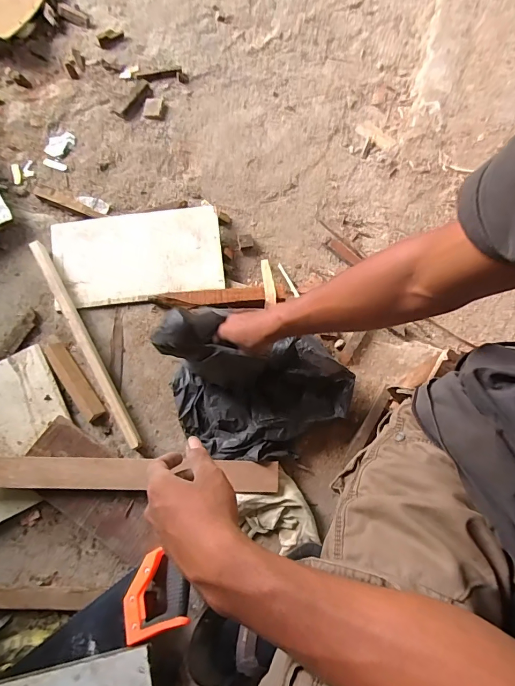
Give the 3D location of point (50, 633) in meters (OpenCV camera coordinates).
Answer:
(-0.333, 0.469, 0.610)

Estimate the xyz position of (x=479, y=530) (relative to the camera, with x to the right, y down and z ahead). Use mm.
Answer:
(180, 152, 297)

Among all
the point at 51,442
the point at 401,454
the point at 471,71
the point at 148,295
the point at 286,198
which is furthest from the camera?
the point at 471,71

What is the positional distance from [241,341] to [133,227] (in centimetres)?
40.4

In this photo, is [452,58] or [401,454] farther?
[452,58]

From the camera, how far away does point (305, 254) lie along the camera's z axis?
2.824 ft

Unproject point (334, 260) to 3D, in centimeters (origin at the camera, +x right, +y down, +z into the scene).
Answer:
(16.8, -17.5, 85.0)

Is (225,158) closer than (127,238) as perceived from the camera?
No

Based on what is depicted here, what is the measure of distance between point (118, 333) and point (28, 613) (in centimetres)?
49.8

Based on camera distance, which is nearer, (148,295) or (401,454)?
(401,454)

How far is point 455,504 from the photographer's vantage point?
0.996 feet

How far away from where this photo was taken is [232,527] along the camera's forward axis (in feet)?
0.903

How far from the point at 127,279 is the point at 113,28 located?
0.708 meters

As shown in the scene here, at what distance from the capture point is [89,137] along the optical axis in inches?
37.38

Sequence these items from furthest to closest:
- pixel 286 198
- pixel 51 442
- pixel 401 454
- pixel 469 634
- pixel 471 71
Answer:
pixel 471 71 → pixel 286 198 → pixel 51 442 → pixel 401 454 → pixel 469 634

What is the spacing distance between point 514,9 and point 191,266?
107.4cm

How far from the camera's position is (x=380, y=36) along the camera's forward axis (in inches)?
40.64

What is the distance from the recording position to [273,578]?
0.241 meters

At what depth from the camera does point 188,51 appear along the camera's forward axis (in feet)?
3.366

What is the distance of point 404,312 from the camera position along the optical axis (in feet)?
1.286

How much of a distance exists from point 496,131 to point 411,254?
0.827 m

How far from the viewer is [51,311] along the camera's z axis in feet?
2.616

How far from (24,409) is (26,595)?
30.9 cm
